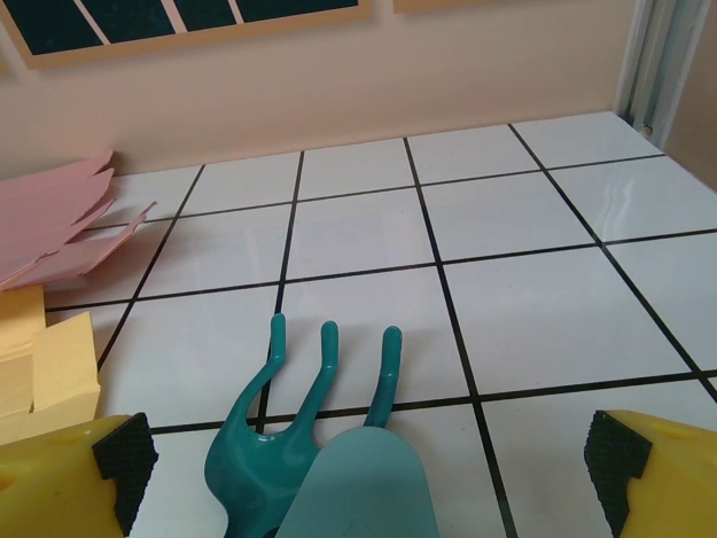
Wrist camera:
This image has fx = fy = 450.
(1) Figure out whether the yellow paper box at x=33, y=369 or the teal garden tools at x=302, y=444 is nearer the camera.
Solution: The teal garden tools.
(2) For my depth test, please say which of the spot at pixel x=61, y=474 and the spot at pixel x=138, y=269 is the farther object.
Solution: The spot at pixel x=138, y=269.
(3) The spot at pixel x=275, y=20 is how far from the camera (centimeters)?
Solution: 40.8 centimeters.
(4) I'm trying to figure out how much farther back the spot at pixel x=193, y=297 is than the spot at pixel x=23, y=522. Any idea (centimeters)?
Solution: 22.8 centimeters.
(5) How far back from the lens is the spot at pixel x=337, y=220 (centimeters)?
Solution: 33.6 centimeters.
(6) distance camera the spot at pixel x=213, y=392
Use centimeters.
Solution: 22.7 centimeters.
